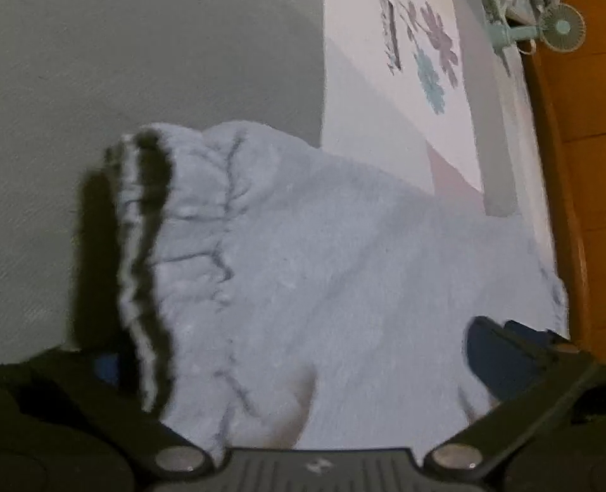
[request] Depth to the ruffled cuff at (172, 262), please.
A: 11.1 cm
B: 16.8 cm
C: 39.1 cm
D: 25.6 cm
[reply] A
[request] Is it the case that the spot at pixel (208, 7) is closer to the camera than the spot at pixel (454, 369)?
A: No
B: Yes
[reply] B
[request] Please compare the spot at pixel (247, 320) and the spot at pixel (377, 419) and say which is nearer to the camera.
A: the spot at pixel (377, 419)
B: the spot at pixel (247, 320)
[reply] B
[request] Please tell me the depth of the spot at pixel (33, 295) as seen from the camera.
A: 5.0 cm
B: 23.3 cm
C: 10.8 cm
[reply] C
